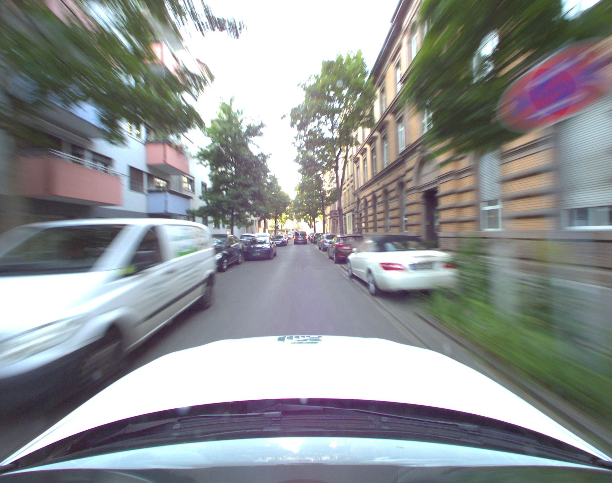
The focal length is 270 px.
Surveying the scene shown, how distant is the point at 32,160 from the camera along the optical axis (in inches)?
305

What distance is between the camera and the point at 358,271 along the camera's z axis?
818 cm

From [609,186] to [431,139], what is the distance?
5.54 m

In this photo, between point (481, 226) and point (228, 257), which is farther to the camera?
point (228, 257)

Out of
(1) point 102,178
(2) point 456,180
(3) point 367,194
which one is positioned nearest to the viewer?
(1) point 102,178

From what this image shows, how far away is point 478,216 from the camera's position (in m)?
10.5

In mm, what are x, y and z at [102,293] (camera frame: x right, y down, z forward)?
(-2081, 520, 2738)

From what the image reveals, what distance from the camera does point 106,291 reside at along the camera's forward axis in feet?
9.17

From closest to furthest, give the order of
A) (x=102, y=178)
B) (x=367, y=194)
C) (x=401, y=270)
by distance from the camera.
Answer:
(x=401, y=270)
(x=102, y=178)
(x=367, y=194)

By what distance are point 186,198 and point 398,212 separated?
13.9 meters

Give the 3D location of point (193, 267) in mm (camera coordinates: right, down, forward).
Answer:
(-2101, 480, 5064)

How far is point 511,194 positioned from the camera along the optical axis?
8.52 meters

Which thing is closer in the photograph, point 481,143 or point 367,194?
point 481,143

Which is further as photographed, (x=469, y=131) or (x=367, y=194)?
(x=367, y=194)

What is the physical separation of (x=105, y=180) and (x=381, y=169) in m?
18.3

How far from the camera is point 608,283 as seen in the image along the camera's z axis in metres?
6.04

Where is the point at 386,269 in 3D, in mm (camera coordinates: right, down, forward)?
(1714, 589, 5990)

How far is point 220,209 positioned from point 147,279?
13.6 m

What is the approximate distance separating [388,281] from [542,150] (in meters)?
5.74

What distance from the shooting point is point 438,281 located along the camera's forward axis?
19.2 ft

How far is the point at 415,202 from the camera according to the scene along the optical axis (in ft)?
49.2

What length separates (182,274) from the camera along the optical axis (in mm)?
4541

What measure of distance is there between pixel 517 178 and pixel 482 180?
2187 millimetres
